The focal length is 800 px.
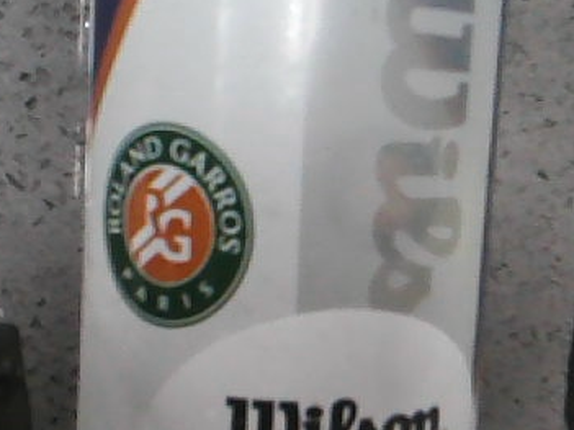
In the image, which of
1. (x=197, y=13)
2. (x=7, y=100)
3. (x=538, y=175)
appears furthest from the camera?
(x=538, y=175)

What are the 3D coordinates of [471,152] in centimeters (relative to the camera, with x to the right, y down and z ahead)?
(2.4, -0.8, 10.4)

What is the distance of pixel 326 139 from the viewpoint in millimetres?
93

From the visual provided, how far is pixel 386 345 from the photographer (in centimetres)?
10.1

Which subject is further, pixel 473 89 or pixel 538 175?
pixel 538 175

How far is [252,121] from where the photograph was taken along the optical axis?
3.63 inches

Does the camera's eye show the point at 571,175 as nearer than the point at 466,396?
No

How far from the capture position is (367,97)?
0.307ft

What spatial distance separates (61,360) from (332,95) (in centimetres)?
11.1

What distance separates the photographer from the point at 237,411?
0.099 metres

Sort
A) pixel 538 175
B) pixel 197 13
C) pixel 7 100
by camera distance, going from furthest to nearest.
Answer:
pixel 538 175
pixel 7 100
pixel 197 13

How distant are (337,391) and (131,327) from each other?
27 millimetres

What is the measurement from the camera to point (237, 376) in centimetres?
9.8

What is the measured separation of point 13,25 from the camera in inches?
6.47

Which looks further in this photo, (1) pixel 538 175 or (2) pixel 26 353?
(1) pixel 538 175

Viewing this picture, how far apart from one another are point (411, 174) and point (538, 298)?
0.421 feet

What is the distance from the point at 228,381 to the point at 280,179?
2.5 centimetres

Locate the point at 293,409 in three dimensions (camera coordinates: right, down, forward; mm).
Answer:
(1, 23, 99)

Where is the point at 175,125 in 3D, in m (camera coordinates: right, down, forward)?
(-0.013, -0.011, 0.094)

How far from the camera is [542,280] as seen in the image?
0.698 feet

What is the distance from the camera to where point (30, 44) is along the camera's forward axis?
0.166 metres

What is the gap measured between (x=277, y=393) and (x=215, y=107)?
35mm

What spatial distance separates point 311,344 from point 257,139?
0.083 ft
